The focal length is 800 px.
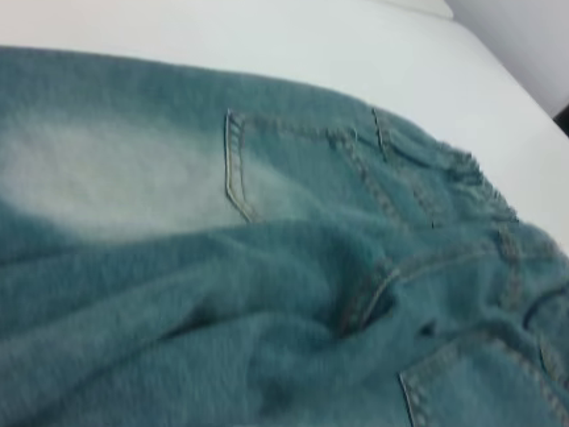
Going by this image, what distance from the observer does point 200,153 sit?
388mm

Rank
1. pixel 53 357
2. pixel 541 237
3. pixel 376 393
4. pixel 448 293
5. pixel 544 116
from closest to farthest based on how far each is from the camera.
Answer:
pixel 53 357, pixel 376 393, pixel 448 293, pixel 541 237, pixel 544 116

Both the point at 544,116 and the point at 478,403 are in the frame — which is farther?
the point at 544,116

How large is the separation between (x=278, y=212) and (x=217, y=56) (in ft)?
0.448

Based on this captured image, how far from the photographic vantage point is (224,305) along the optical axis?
0.892 ft

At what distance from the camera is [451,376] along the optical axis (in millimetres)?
396

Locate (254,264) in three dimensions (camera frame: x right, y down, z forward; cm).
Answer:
(-1.1, 1.9, 29.4)

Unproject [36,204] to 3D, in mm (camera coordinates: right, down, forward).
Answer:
(-93, -3, 297)

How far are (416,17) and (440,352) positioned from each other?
0.489m

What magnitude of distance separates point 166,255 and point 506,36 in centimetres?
73.9

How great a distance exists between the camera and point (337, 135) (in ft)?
1.602

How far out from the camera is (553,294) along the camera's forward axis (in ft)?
1.654

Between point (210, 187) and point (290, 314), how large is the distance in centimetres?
9.2

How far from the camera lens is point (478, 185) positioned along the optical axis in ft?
1.834

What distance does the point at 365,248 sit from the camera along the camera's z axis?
34.9cm

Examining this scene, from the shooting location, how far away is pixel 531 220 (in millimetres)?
626

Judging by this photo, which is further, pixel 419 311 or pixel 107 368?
pixel 419 311

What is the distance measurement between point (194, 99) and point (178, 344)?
0.626 ft

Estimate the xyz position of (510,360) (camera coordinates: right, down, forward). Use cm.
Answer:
(11.9, 7.8, 43.4)

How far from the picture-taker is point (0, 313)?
234mm

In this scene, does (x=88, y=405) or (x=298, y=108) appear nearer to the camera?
(x=88, y=405)

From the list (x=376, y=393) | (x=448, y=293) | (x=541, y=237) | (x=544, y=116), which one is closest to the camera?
(x=376, y=393)

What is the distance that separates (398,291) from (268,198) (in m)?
0.087
